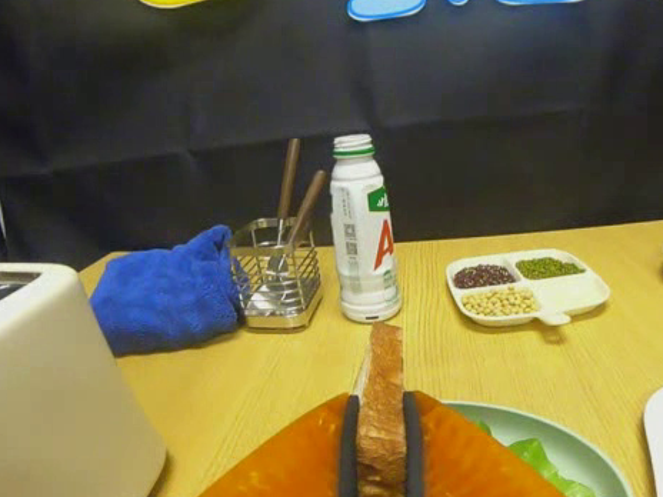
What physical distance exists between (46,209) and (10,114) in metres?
0.23

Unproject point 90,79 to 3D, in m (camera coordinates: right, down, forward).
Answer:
(-0.429, -0.323, 0.688)

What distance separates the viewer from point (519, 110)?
58.5 centimetres

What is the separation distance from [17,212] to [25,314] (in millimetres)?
834

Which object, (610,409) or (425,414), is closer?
(425,414)

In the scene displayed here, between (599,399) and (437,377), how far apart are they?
132 mm

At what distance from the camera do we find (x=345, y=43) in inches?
23.56

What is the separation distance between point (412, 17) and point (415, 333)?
1.565 feet

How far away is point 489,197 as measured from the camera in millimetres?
645

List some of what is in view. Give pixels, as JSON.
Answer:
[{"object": "bread slice", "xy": [380, 423]}, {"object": "leafy greens", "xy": [537, 459]}]

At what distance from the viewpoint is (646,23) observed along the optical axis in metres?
0.49

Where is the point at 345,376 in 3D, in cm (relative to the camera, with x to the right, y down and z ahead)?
(0.9, 12.5, 38.6)

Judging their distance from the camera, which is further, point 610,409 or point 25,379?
point 610,409

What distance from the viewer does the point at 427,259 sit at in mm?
621

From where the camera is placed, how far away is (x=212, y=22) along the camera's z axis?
624 mm

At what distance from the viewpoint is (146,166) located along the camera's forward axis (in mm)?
723

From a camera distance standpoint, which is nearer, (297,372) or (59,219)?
(297,372)

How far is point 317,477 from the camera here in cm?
9.6
